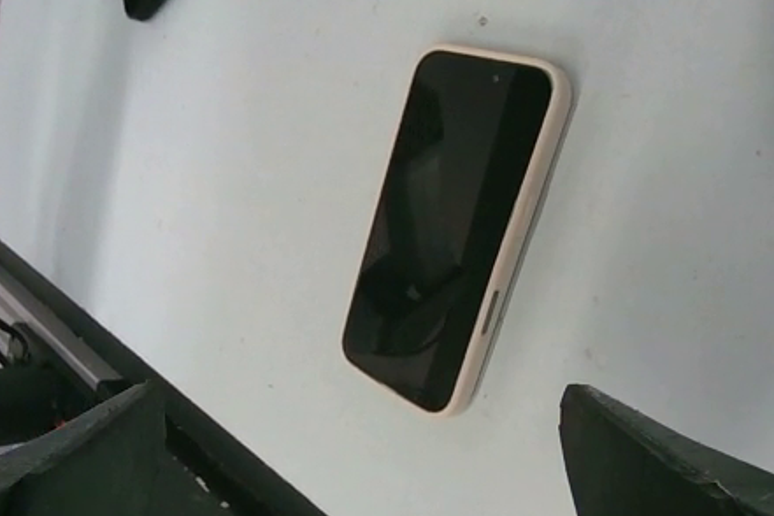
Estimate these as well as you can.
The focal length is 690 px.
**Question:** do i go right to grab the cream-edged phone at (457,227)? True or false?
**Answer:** True

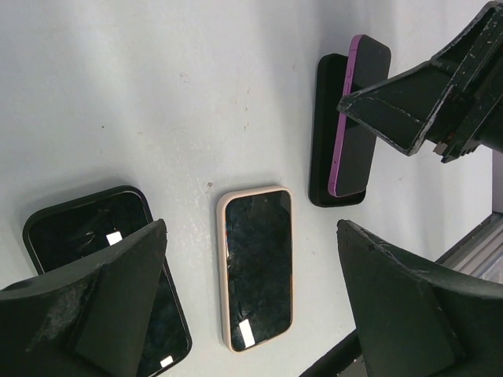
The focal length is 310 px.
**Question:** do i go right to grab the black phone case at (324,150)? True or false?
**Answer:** True

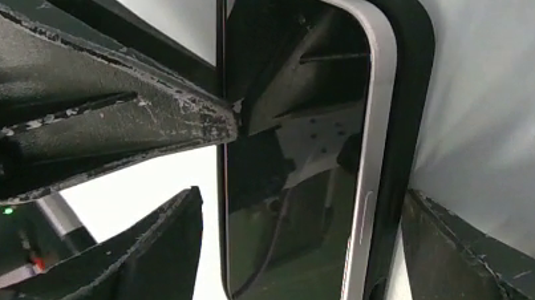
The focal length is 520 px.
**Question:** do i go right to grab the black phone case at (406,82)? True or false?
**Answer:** True

